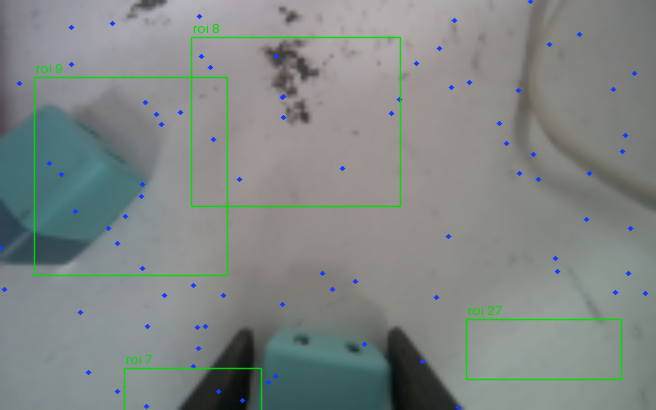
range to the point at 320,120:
120 millimeters
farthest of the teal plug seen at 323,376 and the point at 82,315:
the point at 82,315
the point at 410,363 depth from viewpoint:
77 millimeters
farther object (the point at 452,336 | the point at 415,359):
the point at 452,336
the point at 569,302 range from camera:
104 millimeters
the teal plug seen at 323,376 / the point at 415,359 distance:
29 millimeters
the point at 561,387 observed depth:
98 millimeters
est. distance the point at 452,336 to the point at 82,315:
151 millimeters
